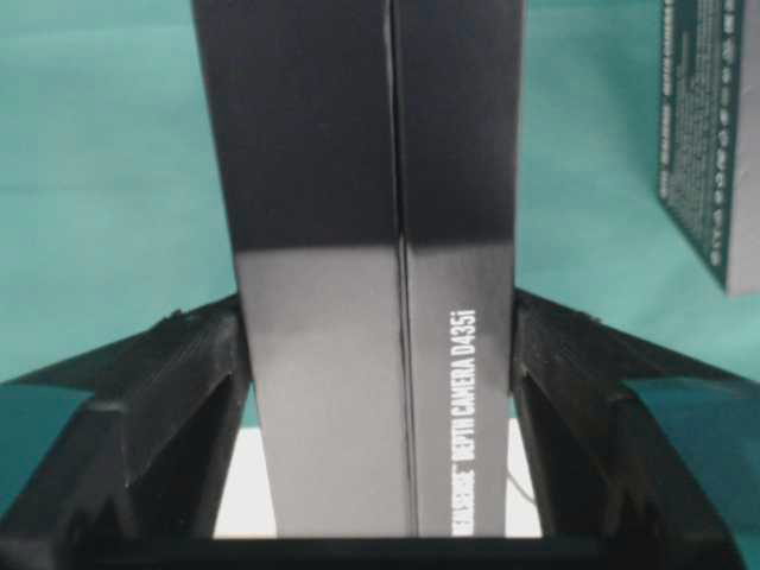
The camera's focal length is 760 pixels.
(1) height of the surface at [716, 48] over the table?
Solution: 6.7 centimetres.
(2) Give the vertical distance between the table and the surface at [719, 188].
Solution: 7.6 centimetres.
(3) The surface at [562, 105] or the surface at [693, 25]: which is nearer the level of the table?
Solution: The surface at [562, 105].
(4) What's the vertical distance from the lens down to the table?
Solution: 35.3 centimetres.
